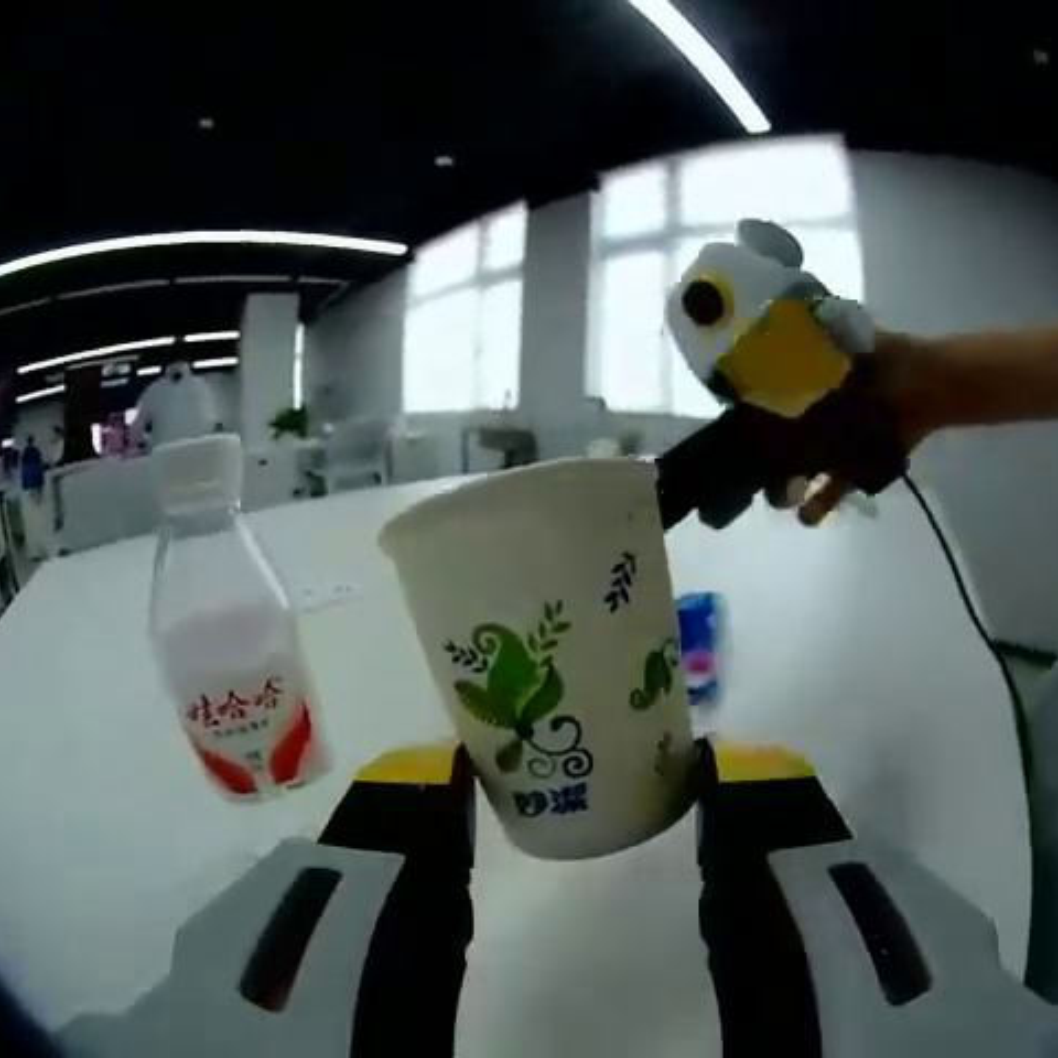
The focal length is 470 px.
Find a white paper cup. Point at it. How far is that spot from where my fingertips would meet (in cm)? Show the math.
Where the fingertips would meet: pixel (560, 723), depth: about 12.4 cm
White paper cup: pixel (534, 574), depth: about 8.2 cm
Ahead = object depth - fingertip depth = 8.2 - 12.4 = -4.2 cm
Right of the fingertips: about -0.4 cm
Down from the fingertips: about -4.5 cm
Total distance = sqrt(ahead^2 + right^2 + down^2) = sqrt((-4.2)^2 + (-0.4)^2 + (-4.5)^2) = 6.2 cm
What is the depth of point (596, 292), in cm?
273.6
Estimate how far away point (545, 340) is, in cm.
306.1
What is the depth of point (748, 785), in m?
0.080
